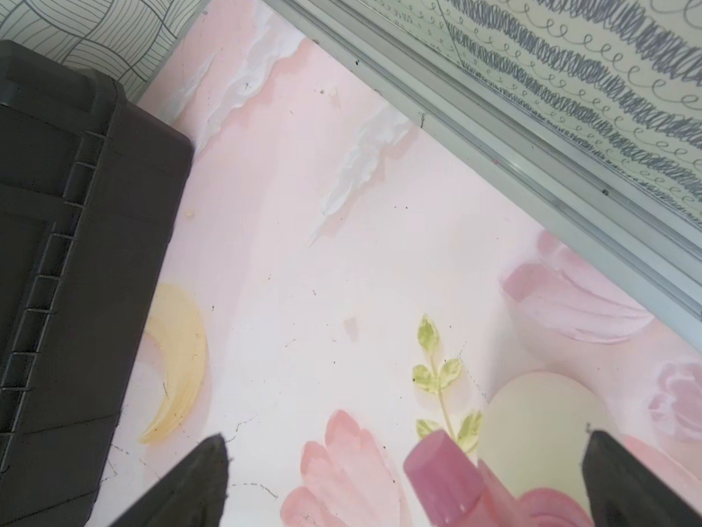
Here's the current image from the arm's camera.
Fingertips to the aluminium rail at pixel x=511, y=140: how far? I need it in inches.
11.3 in
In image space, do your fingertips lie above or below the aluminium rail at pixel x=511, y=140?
below
